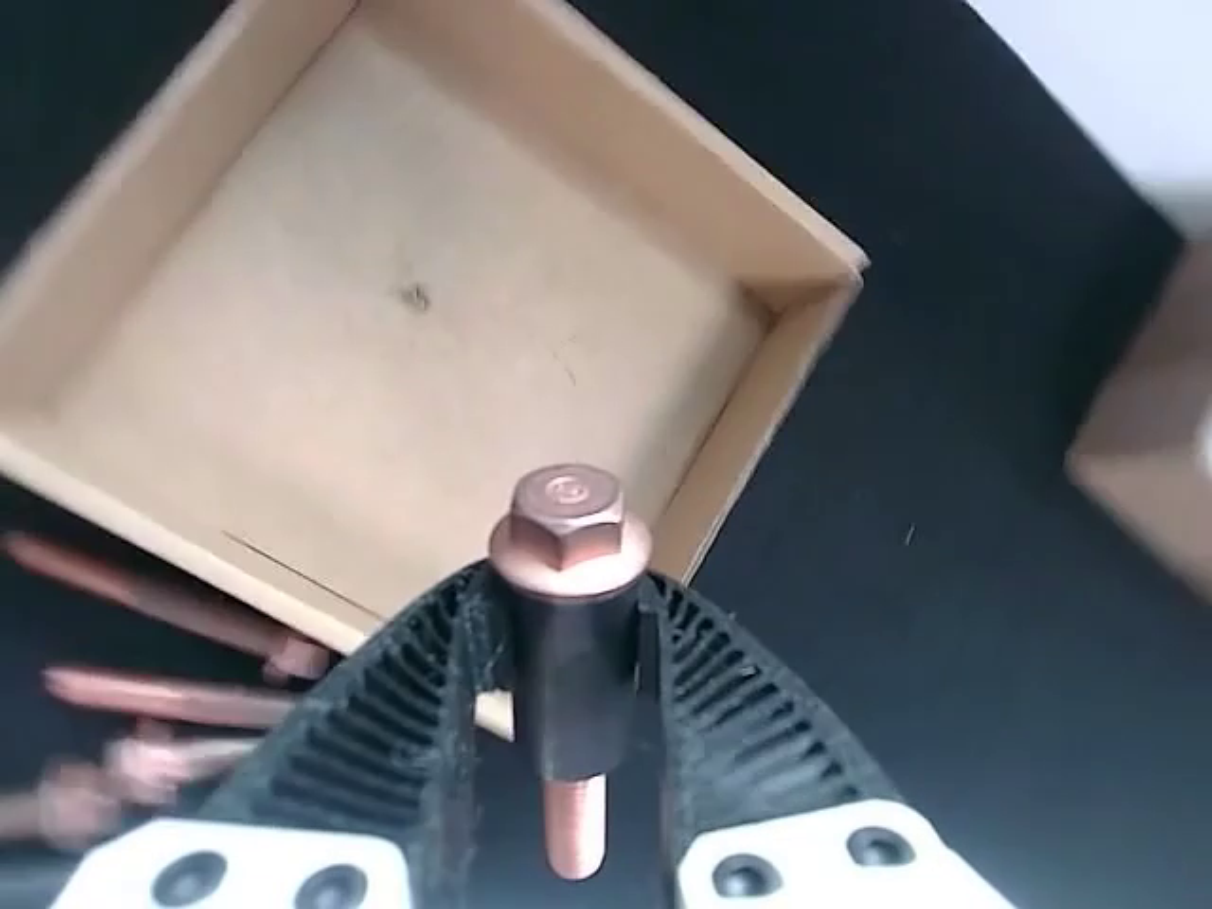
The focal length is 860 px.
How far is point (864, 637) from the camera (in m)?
0.283
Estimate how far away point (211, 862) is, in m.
0.076
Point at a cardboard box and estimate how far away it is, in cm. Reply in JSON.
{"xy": [381, 379], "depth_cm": 23.7}
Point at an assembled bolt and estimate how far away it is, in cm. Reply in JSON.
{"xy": [570, 529], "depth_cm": 11.7}
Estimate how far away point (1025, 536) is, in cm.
30.6
